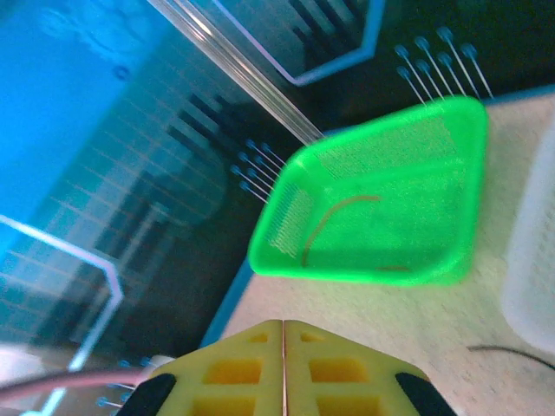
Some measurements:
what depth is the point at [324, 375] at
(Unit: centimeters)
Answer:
7.3cm
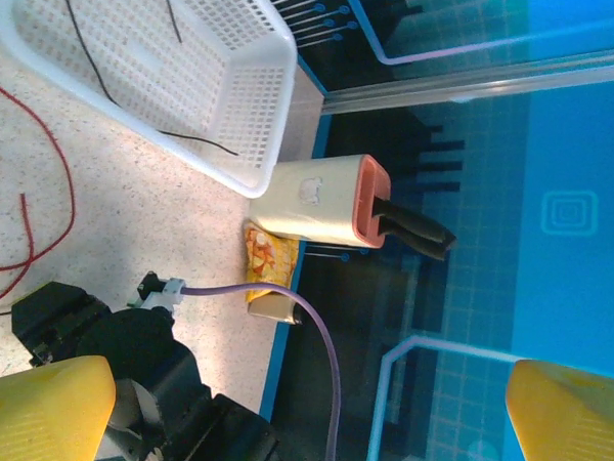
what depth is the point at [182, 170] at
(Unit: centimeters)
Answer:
55.8cm
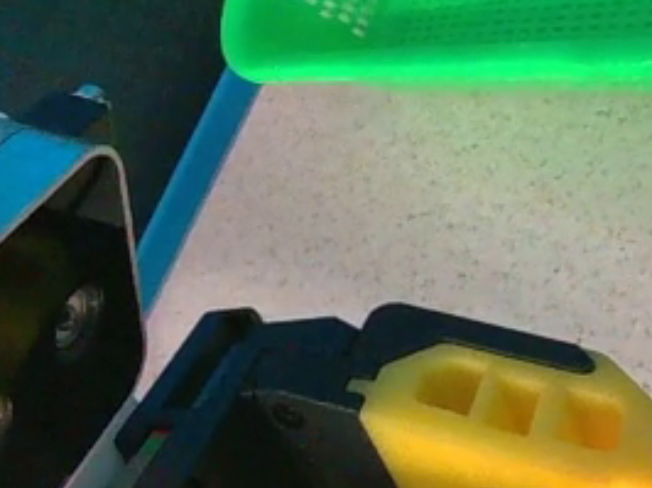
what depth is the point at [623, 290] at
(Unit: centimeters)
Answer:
41.2cm
